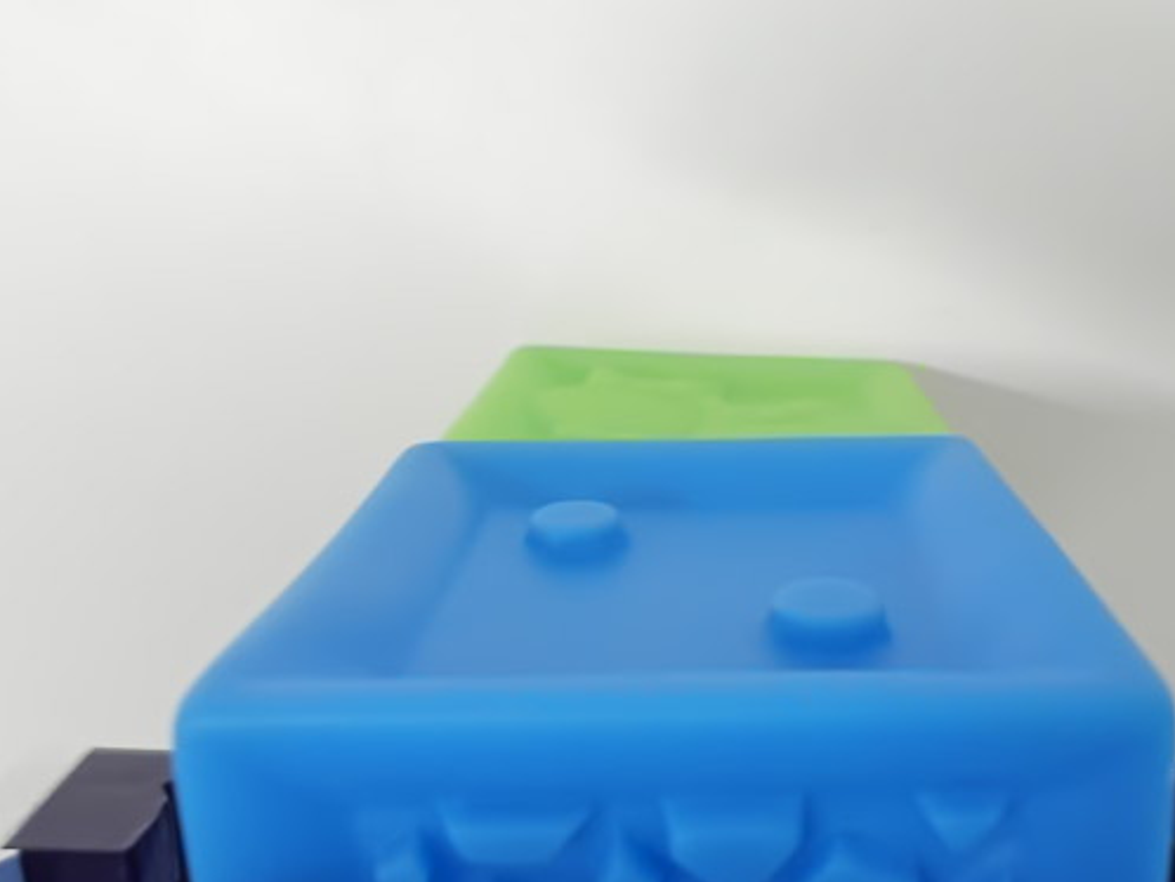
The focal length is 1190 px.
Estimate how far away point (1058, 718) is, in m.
0.067
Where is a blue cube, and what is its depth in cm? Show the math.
Pixel: (716, 732)
Edge pixels: (178, 736), (1173, 736)
Apparent span = 1173 − 178 = 995 px
Physical span ≈ 5.6 cm
Depth = focal length × physical span ÷ apparent span = 1190 × 5.6 ÷ 995 = 6.7 cm
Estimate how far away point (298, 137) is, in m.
0.154
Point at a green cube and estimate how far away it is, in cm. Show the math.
Pixel: (548, 390)
Edge pixels: (482, 393), (921, 393)
Apparent span = 921 − 482 = 439 px
Physical span ≈ 5.4 cm
Depth = focal length × physical span ÷ apparent span = 1190 × 5.4 ÷ 439 = 14.6 cm
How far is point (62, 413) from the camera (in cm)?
16.4
